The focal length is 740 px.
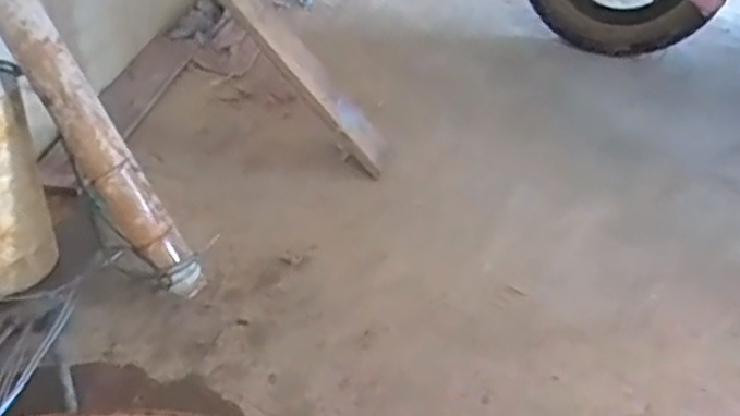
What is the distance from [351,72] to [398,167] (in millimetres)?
236

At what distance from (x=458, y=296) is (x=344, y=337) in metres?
0.188

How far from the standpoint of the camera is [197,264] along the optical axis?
1058 millimetres

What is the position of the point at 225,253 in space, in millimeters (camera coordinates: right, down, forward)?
(-221, 69, 1136)

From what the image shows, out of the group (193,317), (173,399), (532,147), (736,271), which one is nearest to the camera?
(173,399)

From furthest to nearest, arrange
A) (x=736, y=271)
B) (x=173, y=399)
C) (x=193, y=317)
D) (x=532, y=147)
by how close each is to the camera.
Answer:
(x=532, y=147), (x=736, y=271), (x=193, y=317), (x=173, y=399)

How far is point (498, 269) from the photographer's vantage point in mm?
1151

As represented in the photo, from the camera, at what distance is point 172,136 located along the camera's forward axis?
1378mm

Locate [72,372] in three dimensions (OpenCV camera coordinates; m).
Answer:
(-0.377, 0.209, 0.951)

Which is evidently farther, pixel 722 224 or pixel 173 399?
pixel 722 224

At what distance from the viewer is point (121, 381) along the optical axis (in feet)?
3.117

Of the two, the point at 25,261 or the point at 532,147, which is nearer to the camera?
the point at 25,261

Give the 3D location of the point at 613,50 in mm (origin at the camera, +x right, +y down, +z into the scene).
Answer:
(574, -372, 1710)

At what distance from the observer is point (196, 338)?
3.348ft

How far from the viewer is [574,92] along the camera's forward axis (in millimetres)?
1581

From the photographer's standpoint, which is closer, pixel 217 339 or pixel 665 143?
pixel 217 339

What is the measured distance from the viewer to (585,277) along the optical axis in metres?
1.148

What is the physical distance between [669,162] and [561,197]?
0.286 meters

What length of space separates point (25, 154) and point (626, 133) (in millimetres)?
1107

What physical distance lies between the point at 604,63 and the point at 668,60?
19.9 cm

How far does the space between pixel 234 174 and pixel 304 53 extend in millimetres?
247

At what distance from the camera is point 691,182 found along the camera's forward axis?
4.441ft

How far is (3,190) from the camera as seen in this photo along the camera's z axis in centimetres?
97.3
